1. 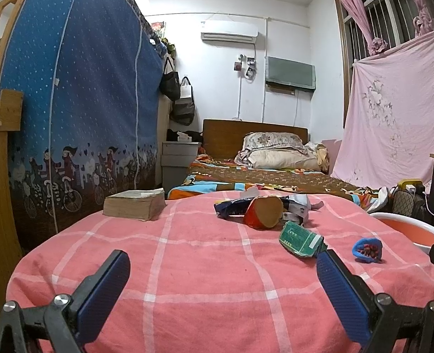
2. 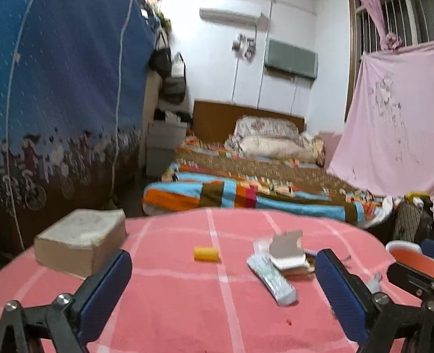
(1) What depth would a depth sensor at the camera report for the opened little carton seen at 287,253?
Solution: 23.8 cm
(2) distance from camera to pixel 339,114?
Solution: 190.8 cm
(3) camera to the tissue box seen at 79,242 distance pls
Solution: 19.0 cm
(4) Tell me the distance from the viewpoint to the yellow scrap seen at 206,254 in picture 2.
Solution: 23.7 cm
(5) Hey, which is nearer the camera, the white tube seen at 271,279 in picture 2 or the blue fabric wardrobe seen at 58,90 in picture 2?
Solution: The white tube
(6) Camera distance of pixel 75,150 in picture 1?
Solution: 74.5 cm
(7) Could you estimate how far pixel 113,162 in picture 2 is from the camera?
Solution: 120.4 cm
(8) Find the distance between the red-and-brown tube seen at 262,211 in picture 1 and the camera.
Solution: 29.2 cm
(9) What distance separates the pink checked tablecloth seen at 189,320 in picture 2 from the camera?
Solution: 15.1 cm
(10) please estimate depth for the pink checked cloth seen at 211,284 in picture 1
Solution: 17.6 cm
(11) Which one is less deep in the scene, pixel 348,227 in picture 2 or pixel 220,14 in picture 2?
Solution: Pixel 348,227 in picture 2
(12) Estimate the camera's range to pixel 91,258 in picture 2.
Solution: 18.8 cm
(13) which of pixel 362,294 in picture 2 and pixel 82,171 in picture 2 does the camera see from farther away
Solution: Pixel 82,171 in picture 2
